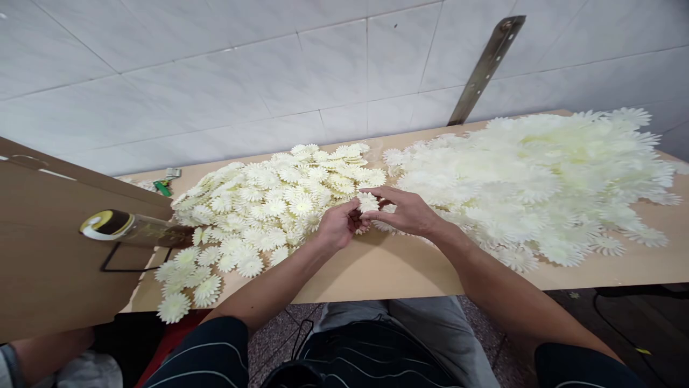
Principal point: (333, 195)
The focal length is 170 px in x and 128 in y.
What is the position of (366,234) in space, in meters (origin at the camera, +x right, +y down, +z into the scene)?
(0.076, 0.119, 0.385)

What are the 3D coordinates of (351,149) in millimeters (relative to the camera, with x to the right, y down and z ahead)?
(62, -206, 562)

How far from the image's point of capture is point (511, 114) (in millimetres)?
577

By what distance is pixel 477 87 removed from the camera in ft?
1.554

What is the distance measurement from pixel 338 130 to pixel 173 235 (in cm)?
62.2

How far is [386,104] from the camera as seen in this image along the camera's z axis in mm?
521

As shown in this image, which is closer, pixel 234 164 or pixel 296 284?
pixel 296 284

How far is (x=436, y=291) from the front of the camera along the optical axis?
30.2cm

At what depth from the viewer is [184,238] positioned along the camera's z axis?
16.70 inches

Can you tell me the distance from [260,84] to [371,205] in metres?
0.509

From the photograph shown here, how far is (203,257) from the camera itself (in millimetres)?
404

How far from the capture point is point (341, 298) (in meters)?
0.312

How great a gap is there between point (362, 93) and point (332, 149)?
0.739ft

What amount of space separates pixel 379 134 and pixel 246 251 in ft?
2.129

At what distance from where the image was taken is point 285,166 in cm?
44.5

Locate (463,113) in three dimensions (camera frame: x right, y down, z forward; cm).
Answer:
(43.3, -35.8, 55.3)

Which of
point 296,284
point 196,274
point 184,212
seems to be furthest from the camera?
point 184,212

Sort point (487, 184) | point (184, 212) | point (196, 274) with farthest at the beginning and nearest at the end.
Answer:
1. point (184, 212)
2. point (196, 274)
3. point (487, 184)

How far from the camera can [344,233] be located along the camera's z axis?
1.012 ft

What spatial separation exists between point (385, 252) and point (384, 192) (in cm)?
17.9

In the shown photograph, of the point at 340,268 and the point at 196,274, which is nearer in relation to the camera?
the point at 340,268

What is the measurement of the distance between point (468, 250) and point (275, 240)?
366 millimetres
